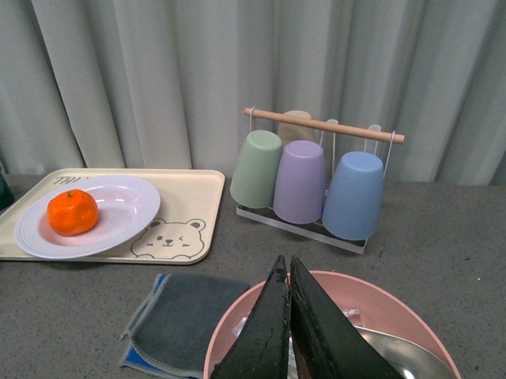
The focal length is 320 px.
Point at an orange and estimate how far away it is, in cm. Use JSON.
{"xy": [73, 211], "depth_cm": 49.3}
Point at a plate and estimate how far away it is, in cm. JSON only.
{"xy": [127, 199], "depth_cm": 59.8}
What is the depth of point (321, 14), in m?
0.512
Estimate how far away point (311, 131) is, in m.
0.510
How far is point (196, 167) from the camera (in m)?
0.701
